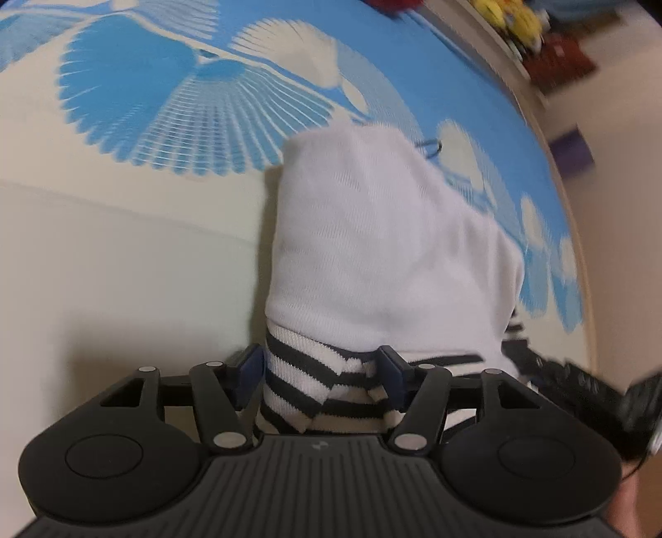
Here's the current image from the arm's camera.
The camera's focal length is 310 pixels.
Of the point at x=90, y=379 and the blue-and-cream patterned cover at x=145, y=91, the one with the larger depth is the blue-and-cream patterned cover at x=145, y=91.
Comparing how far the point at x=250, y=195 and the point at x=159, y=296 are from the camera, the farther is the point at x=250, y=195.
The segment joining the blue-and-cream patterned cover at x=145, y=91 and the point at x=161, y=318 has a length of 16.7 centimetres.
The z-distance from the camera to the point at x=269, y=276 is 19.3 centimetres.
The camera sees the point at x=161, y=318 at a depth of 14.8 centimetres.
